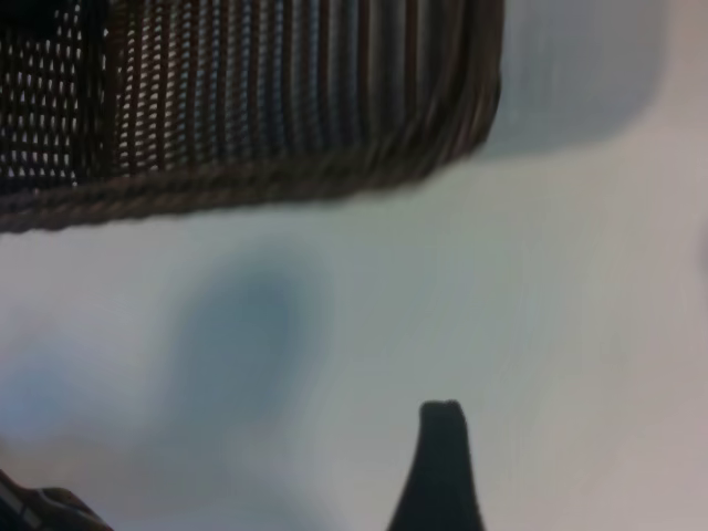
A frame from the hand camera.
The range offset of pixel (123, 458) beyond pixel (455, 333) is 7.4 cm.
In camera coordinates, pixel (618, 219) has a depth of 31.3 cm.
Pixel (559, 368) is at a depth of 30.4 cm.
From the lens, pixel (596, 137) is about 33.2 cm away.
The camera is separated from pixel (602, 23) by 32.8 cm.
